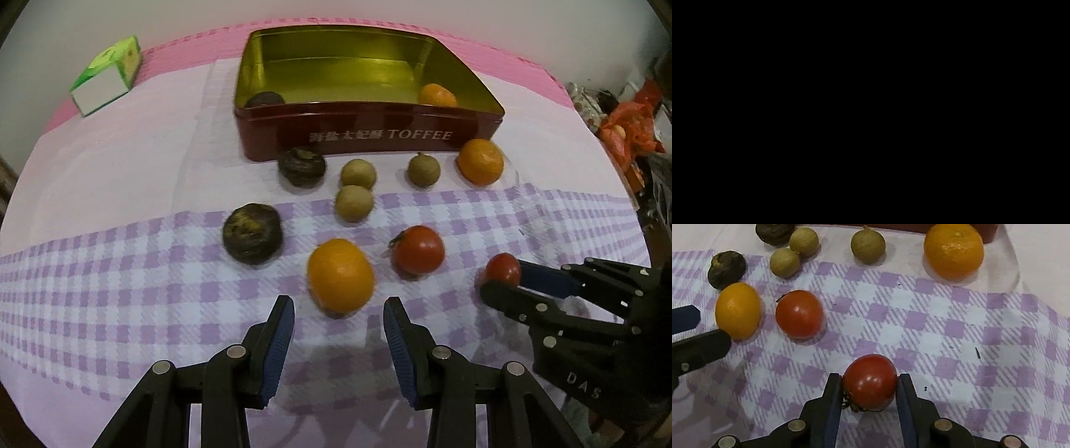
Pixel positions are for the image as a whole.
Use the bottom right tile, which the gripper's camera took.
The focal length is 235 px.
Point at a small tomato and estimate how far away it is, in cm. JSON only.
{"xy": [870, 382], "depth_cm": 10.8}
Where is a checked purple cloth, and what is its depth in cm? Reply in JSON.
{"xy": [1022, 348], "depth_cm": 11.7}
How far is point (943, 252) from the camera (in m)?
0.136
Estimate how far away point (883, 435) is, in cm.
12.2
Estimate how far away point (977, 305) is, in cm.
14.5
